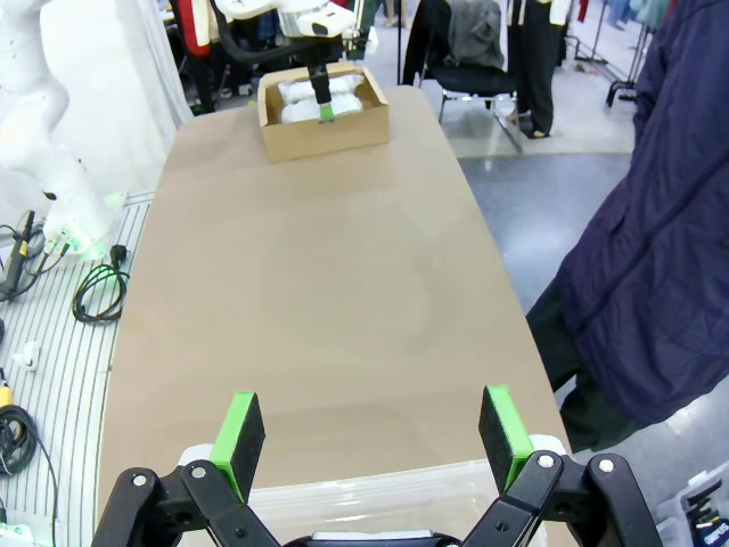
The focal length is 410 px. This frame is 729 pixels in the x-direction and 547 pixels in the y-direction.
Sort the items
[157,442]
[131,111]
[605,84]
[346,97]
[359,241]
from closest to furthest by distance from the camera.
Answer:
[157,442] < [359,241] < [346,97] < [131,111] < [605,84]

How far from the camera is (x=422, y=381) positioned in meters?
0.497

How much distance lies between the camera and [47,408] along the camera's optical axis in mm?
614

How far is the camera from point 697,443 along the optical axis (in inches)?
45.02

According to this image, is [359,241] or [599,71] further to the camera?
[599,71]

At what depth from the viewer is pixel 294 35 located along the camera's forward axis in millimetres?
594

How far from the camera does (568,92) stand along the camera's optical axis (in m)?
2.740

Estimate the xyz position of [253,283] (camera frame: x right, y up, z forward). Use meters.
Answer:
(-0.165, -0.003, 0.600)

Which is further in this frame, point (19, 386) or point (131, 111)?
point (131, 111)

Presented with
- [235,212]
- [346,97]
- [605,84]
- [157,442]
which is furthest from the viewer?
[605,84]

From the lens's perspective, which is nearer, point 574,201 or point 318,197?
point 318,197

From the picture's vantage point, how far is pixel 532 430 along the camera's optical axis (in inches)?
17.55

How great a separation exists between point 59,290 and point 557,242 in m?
1.935

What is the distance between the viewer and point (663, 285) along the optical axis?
0.443 m

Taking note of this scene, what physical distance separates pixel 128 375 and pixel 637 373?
0.745 m

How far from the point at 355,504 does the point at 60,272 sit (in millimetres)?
894

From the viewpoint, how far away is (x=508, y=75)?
205.6 cm

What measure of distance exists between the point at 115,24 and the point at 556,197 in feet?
7.424

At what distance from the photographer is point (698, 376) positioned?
451 millimetres

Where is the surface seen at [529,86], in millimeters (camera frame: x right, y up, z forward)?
(969, 1153, 2136)

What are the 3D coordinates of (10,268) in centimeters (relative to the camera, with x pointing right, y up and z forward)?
(-90.6, 3.3, 78.1)

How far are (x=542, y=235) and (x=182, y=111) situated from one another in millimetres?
2046

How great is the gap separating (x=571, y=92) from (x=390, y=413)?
10.526 feet
